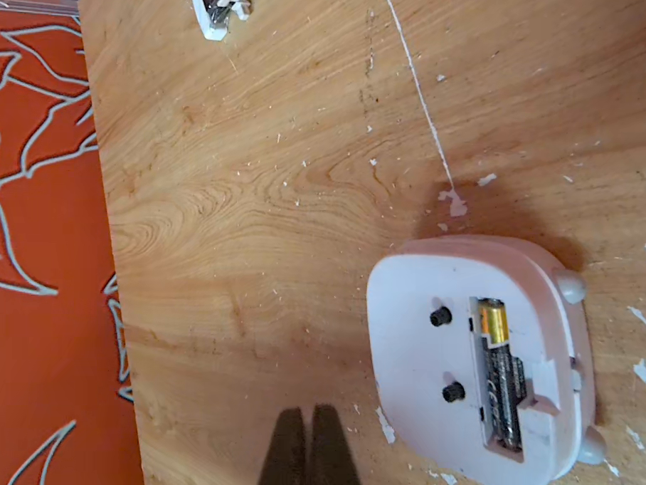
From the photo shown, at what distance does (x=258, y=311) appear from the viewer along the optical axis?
41.0 cm

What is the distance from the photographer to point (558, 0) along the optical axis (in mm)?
190

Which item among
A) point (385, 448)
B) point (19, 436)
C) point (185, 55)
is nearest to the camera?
point (385, 448)

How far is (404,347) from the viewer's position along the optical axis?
0.774 ft

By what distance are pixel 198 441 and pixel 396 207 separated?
384mm

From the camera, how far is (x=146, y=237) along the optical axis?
585 millimetres

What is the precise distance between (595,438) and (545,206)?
0.292ft

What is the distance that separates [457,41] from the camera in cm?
22.8

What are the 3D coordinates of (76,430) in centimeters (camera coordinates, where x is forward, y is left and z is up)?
(67.5, 33.1, -22.8)

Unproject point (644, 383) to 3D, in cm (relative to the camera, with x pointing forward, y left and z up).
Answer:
(20.0, -12.4, -4.9)

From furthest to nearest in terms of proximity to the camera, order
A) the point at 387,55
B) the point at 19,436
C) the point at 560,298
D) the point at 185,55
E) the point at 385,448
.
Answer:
the point at 19,436, the point at 185,55, the point at 385,448, the point at 387,55, the point at 560,298

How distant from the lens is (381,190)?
28.2 cm

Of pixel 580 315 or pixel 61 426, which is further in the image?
pixel 61 426

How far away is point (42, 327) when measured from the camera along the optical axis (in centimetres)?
65.7

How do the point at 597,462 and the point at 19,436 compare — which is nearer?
the point at 597,462

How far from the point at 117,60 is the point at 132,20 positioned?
7.4cm

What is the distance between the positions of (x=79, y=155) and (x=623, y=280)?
0.715m

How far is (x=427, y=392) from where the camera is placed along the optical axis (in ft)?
0.761

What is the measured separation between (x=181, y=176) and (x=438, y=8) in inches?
13.06

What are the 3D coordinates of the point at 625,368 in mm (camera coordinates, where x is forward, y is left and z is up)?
(203, -120, -45)

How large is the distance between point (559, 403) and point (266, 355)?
25.9 centimetres

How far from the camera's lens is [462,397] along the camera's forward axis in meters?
0.217

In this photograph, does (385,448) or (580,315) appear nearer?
(580,315)
